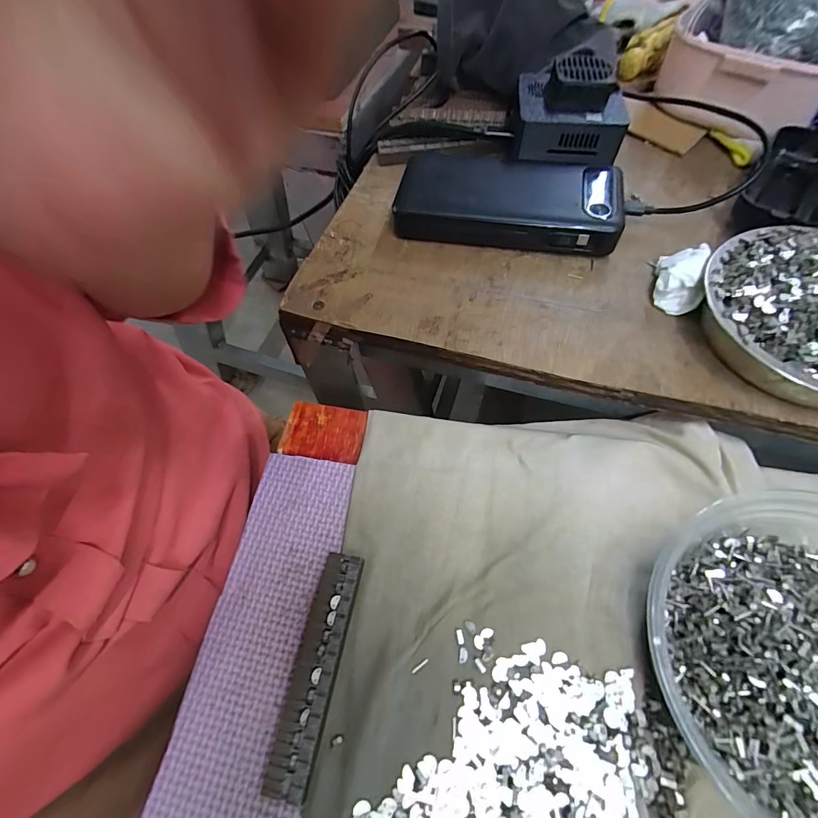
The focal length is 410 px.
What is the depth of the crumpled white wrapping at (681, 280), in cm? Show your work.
Endpoints: (682, 250), (682, 315)
Real size ≈ 4.1 cm
Size in pixels = 315 − 250 = 65 px
Distance from the camera = focal length × real size / size in pixels = 410 × 4.1 / 65 = 25.9 cm
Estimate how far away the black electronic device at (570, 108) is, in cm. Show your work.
Endpoints: (583, 48), (583, 166)
Real size ≈ 8.6 cm
Size in pixels = 166 − 48 = 118 px
Distance from the camera = focal length × real size / size in pixels = 410 × 8.6 / 118 = 29.9 cm
